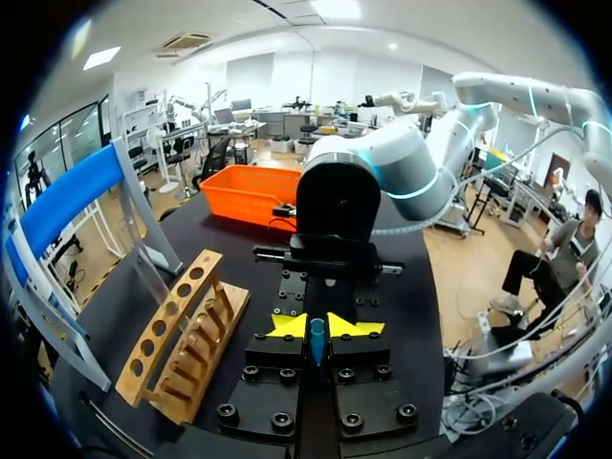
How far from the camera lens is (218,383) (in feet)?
0.632

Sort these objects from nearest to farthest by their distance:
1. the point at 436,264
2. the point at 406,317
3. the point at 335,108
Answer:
1. the point at 406,317
2. the point at 436,264
3. the point at 335,108

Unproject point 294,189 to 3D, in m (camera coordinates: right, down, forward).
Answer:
(-0.058, -0.131, 0.522)

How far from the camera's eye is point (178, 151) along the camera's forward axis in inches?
68.97

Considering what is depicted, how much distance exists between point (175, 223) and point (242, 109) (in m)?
5.599

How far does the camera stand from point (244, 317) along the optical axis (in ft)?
0.916

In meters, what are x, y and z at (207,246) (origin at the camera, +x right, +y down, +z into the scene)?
(-0.235, 0.015, 0.393)

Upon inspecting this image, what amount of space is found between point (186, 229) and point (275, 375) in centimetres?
48.3

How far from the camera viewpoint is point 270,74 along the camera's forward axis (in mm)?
3896

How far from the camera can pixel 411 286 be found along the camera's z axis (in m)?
0.347

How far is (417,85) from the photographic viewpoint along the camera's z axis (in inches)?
130.22

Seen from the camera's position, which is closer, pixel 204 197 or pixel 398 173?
pixel 398 173

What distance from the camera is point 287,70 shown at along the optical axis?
3.765 metres

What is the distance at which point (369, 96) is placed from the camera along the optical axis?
1.403 meters

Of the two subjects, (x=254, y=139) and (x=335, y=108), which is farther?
(x=254, y=139)

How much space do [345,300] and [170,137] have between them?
3125mm

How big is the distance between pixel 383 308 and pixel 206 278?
0.272 metres
